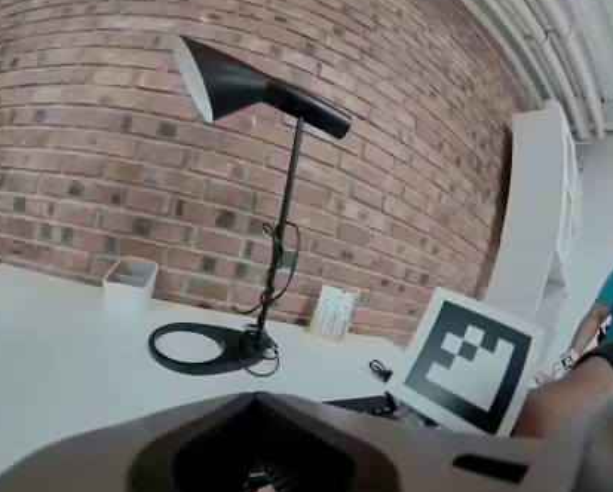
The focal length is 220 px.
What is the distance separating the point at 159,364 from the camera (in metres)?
0.24

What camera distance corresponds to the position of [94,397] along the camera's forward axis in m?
0.14

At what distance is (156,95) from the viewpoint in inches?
16.27

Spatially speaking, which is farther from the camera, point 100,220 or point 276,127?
point 276,127

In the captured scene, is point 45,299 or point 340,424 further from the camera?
point 45,299

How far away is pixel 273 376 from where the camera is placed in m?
0.32

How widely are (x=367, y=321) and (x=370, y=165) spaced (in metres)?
0.48

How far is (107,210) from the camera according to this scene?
39.2cm

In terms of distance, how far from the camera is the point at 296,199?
582 millimetres

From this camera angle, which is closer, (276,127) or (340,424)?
(340,424)

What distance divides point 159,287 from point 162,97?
463 mm

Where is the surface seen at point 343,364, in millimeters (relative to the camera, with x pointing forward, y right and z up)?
(444, 88, -249)

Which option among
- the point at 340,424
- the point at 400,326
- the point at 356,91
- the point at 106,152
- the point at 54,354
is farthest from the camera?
the point at 400,326

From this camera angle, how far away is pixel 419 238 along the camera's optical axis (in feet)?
2.55

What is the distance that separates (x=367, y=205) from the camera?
2.204 ft

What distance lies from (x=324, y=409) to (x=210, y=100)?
36.0 cm

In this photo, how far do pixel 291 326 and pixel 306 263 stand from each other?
0.17 meters

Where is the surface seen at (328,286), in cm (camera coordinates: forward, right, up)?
(60.3, 6.1, -10.6)

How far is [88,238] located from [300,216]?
21.04 inches

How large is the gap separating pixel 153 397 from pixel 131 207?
16.83 inches

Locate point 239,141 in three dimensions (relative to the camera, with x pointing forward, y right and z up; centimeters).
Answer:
(50.8, -14.9, 25.3)

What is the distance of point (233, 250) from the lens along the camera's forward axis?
529 millimetres

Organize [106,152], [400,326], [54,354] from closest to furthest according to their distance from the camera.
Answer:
[54,354] < [106,152] < [400,326]
